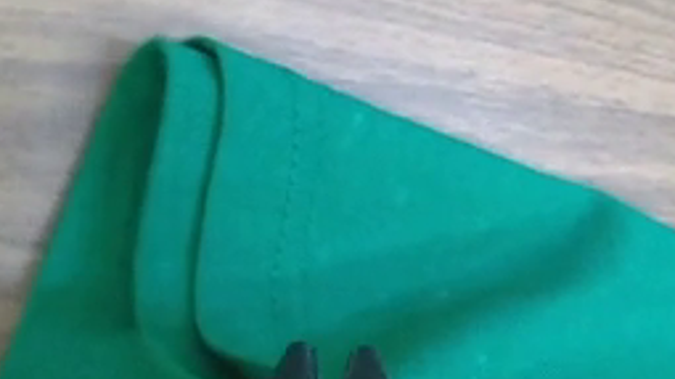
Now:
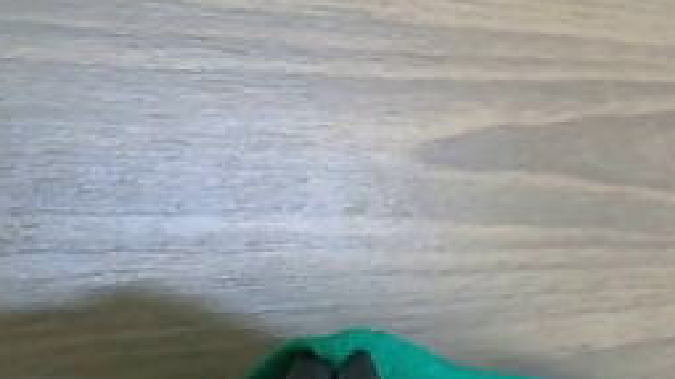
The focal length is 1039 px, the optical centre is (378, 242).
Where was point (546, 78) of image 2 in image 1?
out of view
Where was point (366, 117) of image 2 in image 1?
out of view
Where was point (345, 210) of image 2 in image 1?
out of view
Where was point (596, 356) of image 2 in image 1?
[631, 117]
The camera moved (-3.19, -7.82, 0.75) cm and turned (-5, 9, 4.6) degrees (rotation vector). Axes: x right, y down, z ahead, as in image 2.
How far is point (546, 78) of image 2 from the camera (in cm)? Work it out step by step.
In image 1: out of view, so can't triangulate
Depth ≈ 21.6 cm
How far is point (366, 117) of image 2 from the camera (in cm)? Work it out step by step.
In image 1: out of view, so can't triangulate
Depth ≈ 18.9 cm
